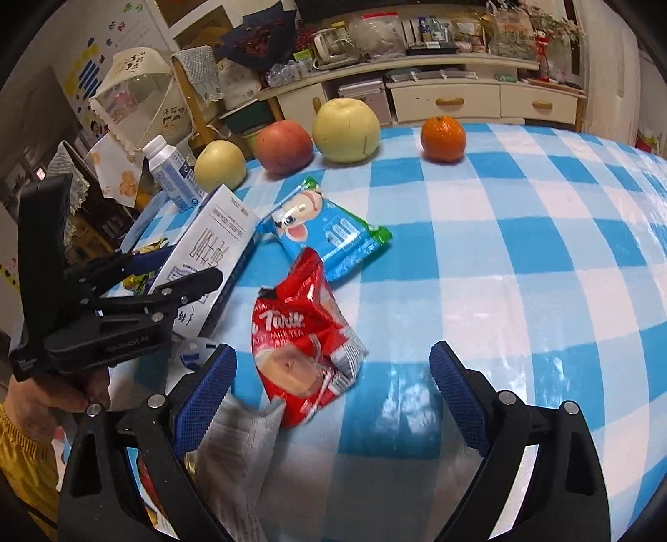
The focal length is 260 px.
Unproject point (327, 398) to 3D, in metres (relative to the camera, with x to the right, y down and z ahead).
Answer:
(-0.004, 0.070, 0.135)

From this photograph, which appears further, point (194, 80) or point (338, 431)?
point (194, 80)

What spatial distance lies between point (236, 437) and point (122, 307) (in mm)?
95

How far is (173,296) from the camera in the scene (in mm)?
136

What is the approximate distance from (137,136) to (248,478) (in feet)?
4.751

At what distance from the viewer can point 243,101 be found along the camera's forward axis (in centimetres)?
113.9

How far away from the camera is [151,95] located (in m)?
0.889

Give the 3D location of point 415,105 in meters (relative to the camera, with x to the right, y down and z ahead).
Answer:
(0.377, -0.807, 0.977)

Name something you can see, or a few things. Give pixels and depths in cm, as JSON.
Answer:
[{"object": "blue cartoon snack bag", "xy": [329, 233], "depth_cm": 19.0}, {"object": "red Tarik wrapper", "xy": [300, 333], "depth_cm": 14.0}, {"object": "carton", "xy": [212, 246], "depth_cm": 19.1}, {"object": "grey wrapper", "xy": [237, 442], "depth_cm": 10.2}]

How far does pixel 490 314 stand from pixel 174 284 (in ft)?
0.660

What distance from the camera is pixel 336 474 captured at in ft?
0.362

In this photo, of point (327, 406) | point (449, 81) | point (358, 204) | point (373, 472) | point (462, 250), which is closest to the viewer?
point (373, 472)

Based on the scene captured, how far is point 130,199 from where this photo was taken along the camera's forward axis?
1006 millimetres

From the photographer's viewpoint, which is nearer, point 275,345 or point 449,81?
point 275,345

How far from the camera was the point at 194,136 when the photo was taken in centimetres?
107.1

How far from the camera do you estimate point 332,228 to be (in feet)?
0.629

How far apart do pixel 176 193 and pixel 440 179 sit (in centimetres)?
37.9

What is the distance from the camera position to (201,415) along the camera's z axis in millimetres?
73
